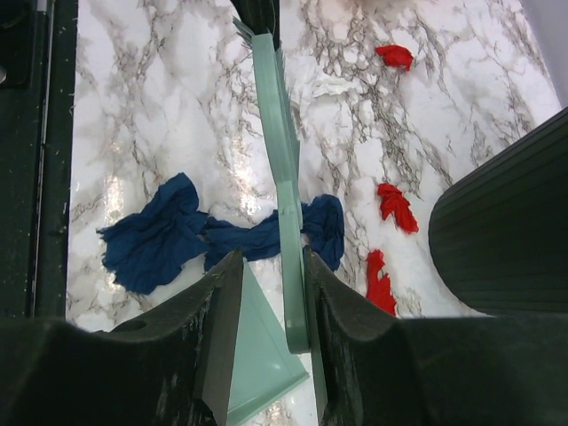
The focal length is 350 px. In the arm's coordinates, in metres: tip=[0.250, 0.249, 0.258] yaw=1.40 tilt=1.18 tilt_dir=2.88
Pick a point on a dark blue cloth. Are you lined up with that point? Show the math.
Dark blue cloth: pixel (153, 241)
Going straight down, the gripper lands at: (233, 298)
Offset right in the picture ≈ -0.088 m
Offset up in the picture ≈ 0.056 m
Picture right, in the arm's axes = (cos(yaw), sin(yaw)) = (cos(1.40), sin(1.40)) = (0.170, 0.985)
Picture up, in the arm's axes = (-sin(yaw), cos(yaw)) = (-0.985, 0.170)
Move = offset right × picture right + offset up × picture up = -0.088 × (0.170, 0.985) + 0.056 × (-0.985, 0.170) = (-0.070, -0.077) m
New position = tip + move = (0.250, 0.249) + (-0.070, -0.077) = (0.180, 0.172) m
Length of the move = √((-0.070)² + (-0.077)²) = 0.104 m
Lined up (within 0.02 m)? 0.104 ≥ 0.02, so no
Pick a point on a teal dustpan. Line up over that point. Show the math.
Teal dustpan: pixel (267, 372)
Going straight down, the gripper lands at: (233, 298)
Offset right in the picture ≈ 0.037 m
Offset up in the picture ≈ -0.076 m
Picture right, in the arm's axes = (cos(yaw), sin(yaw)) = (cos(1.40), sin(1.40)) = (0.170, 0.985)
Picture up, in the arm's axes = (-sin(yaw), cos(yaw)) = (-0.985, 0.170)
Move = offset right × picture right + offset up × picture up = 0.037 × (0.170, 0.985) + (-0.076) × (-0.985, 0.170) = (0.081, 0.024) m
New position = tip + move = (0.250, 0.249) + (0.081, 0.024) = (0.331, 0.273) m
Length of the move = √(0.081² + 0.024²) = 0.084 m
Lined up to begin with (within 0.02 m)? 0.084 ≥ 0.02, so no
